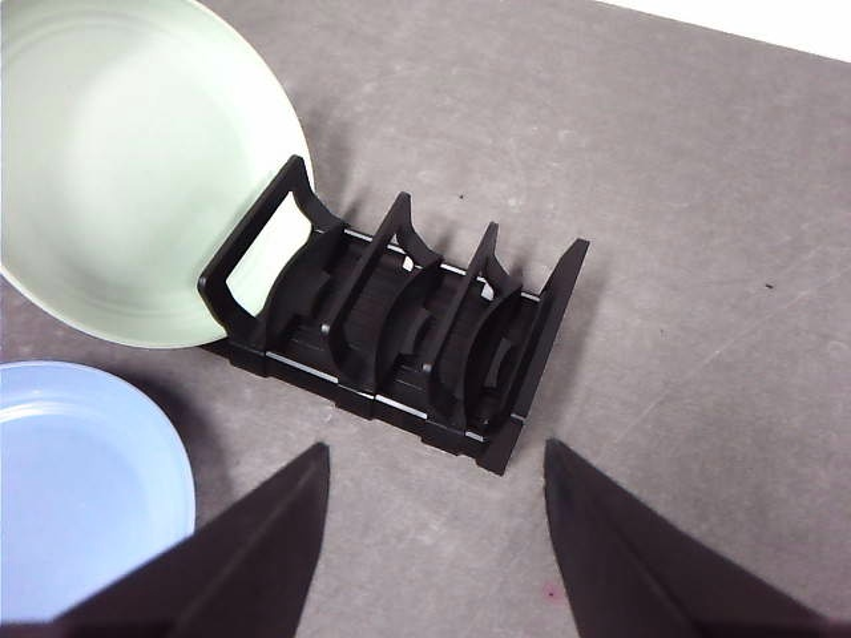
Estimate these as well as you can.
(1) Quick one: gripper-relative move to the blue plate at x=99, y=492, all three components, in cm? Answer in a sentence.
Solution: The blue plate is 17.7 cm left, 12.7 cm down and 15.7 cm forward.
